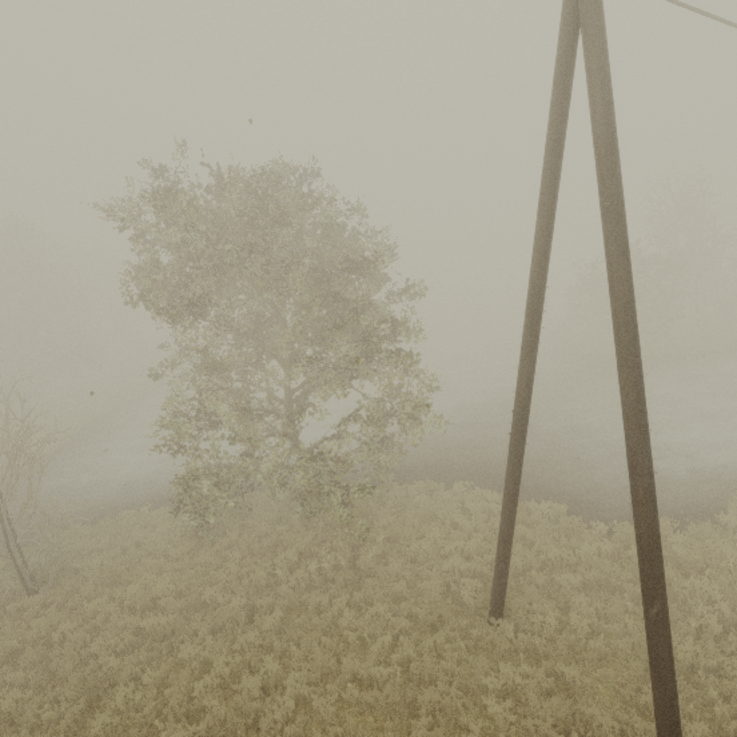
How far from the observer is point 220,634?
1030 centimetres

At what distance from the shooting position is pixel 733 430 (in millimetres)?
16663

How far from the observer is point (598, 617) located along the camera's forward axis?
9507 millimetres

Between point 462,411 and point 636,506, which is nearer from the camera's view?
point 636,506

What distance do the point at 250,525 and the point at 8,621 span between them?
22.5ft

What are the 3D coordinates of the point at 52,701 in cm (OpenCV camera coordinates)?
(-668, 701, 905)

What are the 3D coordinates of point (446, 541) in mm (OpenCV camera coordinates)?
(2106, 4721, 11988)

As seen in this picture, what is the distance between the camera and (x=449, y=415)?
2215cm

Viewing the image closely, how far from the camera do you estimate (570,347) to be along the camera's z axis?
3127 centimetres

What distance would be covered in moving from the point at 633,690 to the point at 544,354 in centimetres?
2518

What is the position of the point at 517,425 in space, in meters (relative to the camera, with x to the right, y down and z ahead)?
(2.38, 0.91, 7.03)

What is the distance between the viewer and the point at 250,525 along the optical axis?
14247 millimetres

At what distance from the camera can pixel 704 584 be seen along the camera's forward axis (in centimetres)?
986

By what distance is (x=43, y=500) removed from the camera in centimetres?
1947

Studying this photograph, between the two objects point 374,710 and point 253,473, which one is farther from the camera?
point 253,473

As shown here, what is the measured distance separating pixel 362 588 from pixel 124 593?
21.6 feet

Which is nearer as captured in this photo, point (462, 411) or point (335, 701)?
point (335, 701)

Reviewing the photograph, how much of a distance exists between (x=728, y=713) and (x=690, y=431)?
12.3 meters

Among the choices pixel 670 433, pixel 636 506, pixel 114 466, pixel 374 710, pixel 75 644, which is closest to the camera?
pixel 636 506

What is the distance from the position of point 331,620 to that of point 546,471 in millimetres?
9213

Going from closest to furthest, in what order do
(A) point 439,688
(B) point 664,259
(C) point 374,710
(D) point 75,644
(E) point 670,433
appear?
(A) point 439,688
(C) point 374,710
(D) point 75,644
(E) point 670,433
(B) point 664,259
